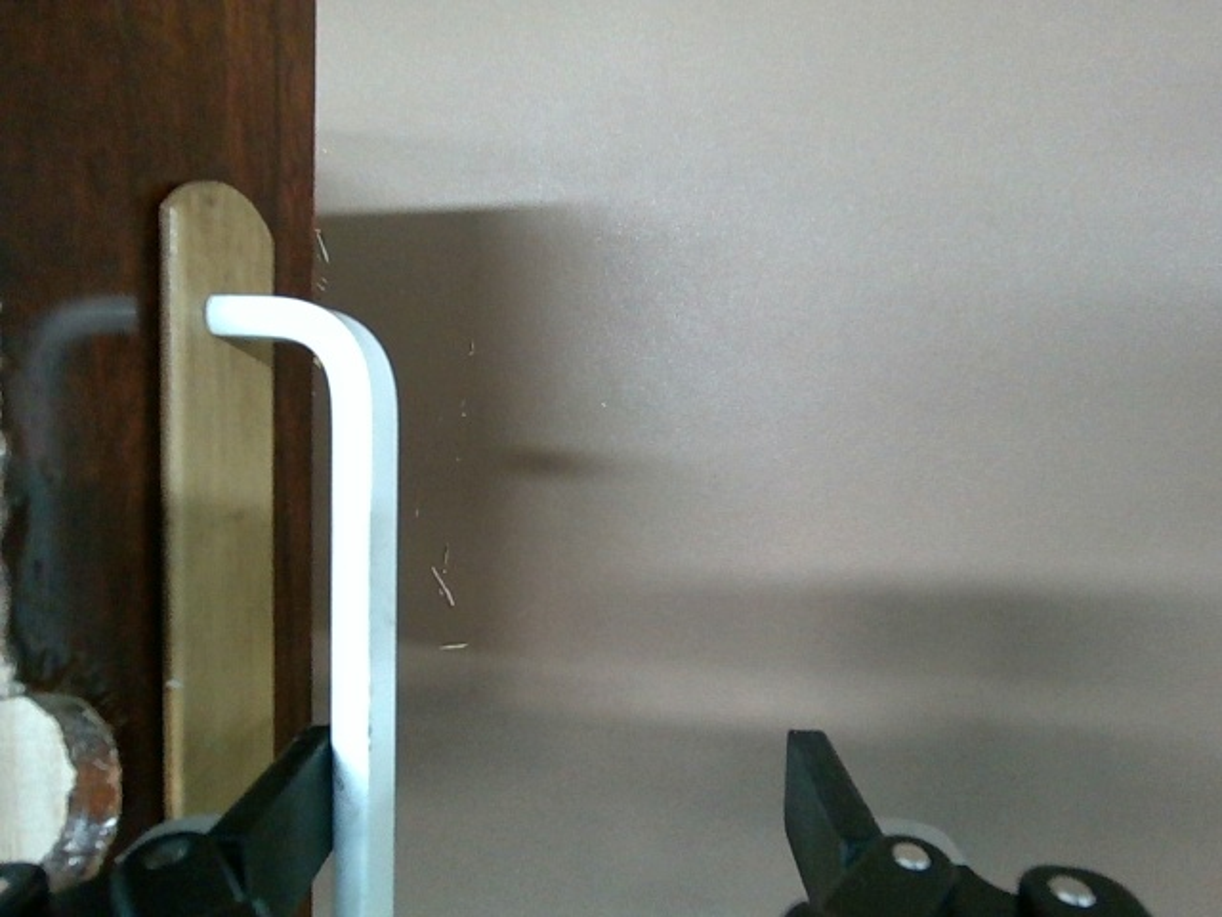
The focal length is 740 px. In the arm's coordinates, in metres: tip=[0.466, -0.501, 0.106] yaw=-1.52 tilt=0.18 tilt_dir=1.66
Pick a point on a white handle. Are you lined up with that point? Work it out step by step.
White handle: at (354, 362)
Going straight down, the gripper lands at: (645, 603)
Gap right in the image ≈ -0.029 m
Gap up in the image ≈ 0.084 m
Image right, in the arm's axes = (cos(yaw), sin(yaw)) = (cos(-1.52), sin(-1.52)) = (0.051, -0.999)
Image up, in the arm's axes = (-sin(yaw), cos(yaw)) = (0.999, 0.051)
Move = gap right × image right + gap up × image up = -0.029 × (0.051, -0.999) + 0.084 × (0.999, 0.051) = (0.082, 0.033) m
New position = tip + move = (0.466, -0.501) + (0.082, 0.033) = (0.548, -0.468) m
Distance to move = √(0.082² + 0.033²) = 0.088 m
Lined up (within 0.02 m)? 0.088 ≥ 0.02, so no
